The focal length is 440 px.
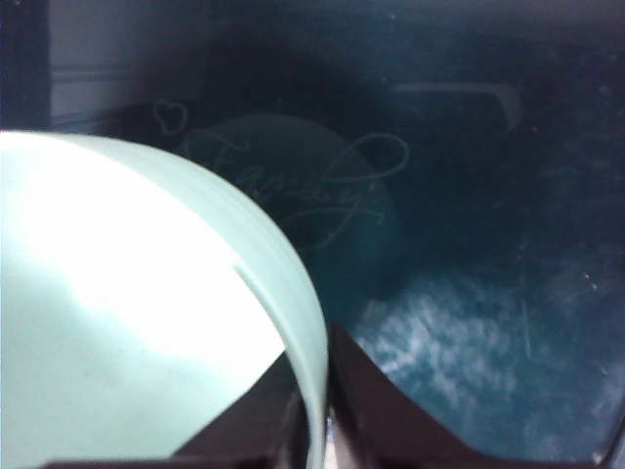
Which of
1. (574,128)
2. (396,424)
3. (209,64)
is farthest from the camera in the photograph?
(209,64)

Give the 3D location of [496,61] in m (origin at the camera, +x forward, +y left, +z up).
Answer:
(0.113, -0.045, 0.044)

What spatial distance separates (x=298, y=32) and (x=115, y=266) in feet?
0.289

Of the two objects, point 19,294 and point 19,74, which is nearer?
point 19,294

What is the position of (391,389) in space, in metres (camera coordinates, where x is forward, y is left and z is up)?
(0.086, -0.014, -0.030)

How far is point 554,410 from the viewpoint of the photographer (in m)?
0.132

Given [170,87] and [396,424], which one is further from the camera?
[170,87]

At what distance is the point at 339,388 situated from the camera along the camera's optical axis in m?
0.092

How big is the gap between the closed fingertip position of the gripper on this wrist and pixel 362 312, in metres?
0.022

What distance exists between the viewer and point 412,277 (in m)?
0.133

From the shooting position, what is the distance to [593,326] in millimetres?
123

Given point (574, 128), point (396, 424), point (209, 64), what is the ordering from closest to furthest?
point (396, 424) → point (574, 128) → point (209, 64)

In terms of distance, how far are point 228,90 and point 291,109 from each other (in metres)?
0.021

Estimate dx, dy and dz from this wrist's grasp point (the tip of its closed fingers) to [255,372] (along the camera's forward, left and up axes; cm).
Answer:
(1.0, 2.1, -1.2)

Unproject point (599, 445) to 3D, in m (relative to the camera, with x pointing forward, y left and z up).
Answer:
(0.130, -0.083, -0.063)

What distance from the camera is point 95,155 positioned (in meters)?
0.080

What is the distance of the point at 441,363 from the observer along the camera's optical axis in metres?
0.137

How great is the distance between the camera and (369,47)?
0.120 metres

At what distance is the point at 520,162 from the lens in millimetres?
117

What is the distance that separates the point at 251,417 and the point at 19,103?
0.143m

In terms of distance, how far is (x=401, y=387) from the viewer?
14.3 cm

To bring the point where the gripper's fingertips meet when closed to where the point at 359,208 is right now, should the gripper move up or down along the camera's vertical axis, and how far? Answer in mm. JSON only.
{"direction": "up", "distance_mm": 37}

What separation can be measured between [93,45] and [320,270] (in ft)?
0.334

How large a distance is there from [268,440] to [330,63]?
0.318ft

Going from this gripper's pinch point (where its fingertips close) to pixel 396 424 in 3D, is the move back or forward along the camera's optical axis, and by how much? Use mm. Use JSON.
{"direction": "back", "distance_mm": 49}

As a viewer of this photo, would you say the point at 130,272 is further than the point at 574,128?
Yes

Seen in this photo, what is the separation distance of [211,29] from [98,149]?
65 mm
